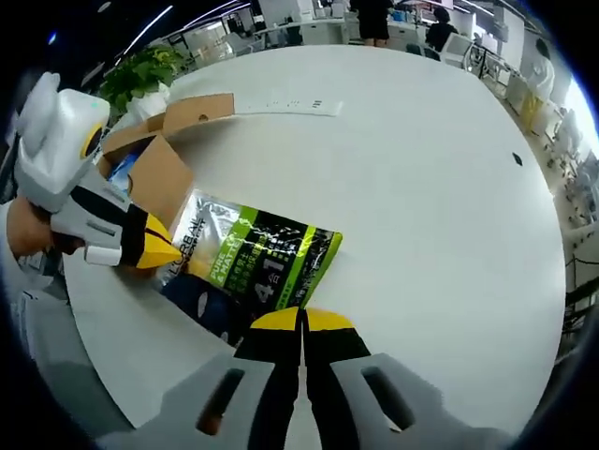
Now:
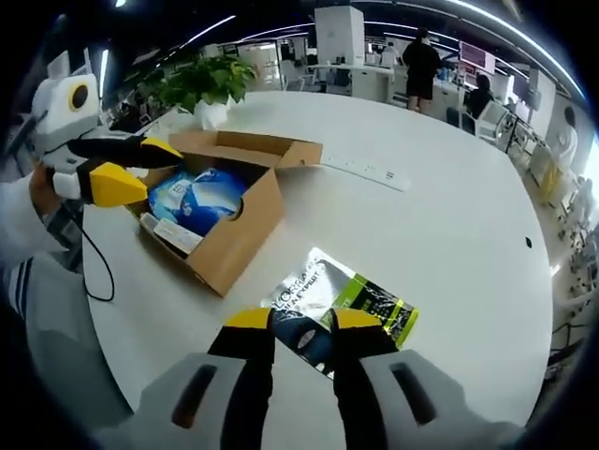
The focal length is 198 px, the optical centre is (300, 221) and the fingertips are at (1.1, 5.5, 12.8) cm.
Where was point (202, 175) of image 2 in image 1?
[118, 166]
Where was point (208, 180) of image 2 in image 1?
[119, 168]
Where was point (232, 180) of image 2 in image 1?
[133, 159]
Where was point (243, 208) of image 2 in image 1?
[133, 183]
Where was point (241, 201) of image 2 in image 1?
[129, 177]
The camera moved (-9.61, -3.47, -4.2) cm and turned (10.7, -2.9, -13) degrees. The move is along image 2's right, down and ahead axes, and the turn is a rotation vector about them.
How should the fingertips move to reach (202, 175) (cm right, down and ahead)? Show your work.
Same point in image 1: (118, 166)
Lens distortion: too large to triangulate
Depth by eye ~ 27.3 cm
Right of the camera ~ -15.2 cm
Down from the camera ~ -7.1 cm
From the fingertips = (right, down, depth) - fingertips = (-15.2, -7.1, 27.3) - (1.1, 5.5, 12.8) = (-16.3, -12.6, 14.5) cm
Between the fingers? no
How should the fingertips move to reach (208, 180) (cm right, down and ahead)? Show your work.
Same point in image 1: (119, 168)
Lens distortion: too large to triangulate
Depth by eye ~ 25.6 cm
Right of the camera ~ -13.2 cm
Down from the camera ~ -5.9 cm
From the fingertips = (right, down, depth) - fingertips = (-13.2, -5.9, 25.6) - (1.1, 5.5, 12.8) = (-14.3, -11.4, 12.8) cm
Between the fingers? no
